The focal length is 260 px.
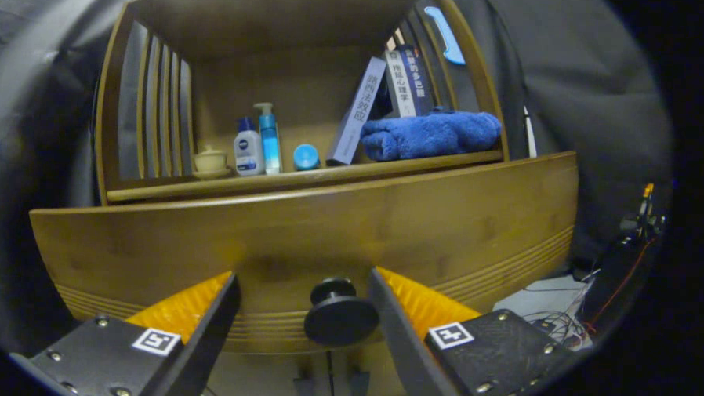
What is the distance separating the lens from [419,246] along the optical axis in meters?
0.17

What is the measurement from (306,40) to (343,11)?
0.15 m

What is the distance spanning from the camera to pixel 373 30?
52.5 cm

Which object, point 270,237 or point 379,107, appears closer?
point 270,237

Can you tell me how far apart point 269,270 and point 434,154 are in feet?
0.86

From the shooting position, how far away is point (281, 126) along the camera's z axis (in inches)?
23.48

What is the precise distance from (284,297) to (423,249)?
10.0cm

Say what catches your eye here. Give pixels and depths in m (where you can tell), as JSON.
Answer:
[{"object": "countertop", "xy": [313, 178]}, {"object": "folded blue towel", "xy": [431, 134], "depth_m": 0.316}, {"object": "blue pump bottle", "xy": [269, 139], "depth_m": 0.545}, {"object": "small cup", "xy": [209, 161], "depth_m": 0.473}]

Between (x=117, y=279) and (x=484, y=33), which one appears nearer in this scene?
(x=117, y=279)

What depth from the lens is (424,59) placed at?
1.488ft

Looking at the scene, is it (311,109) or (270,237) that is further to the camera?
(311,109)

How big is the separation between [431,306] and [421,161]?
22.4 cm

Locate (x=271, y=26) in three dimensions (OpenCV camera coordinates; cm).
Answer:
(-16.3, -45.3, 44.3)

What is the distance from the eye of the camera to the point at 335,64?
0.60 m

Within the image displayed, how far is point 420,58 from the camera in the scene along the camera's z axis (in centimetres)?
45.9

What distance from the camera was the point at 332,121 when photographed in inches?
24.30

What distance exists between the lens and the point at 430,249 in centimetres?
17.3

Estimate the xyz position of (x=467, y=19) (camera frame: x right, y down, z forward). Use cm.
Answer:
(51.5, -76.7, 69.3)
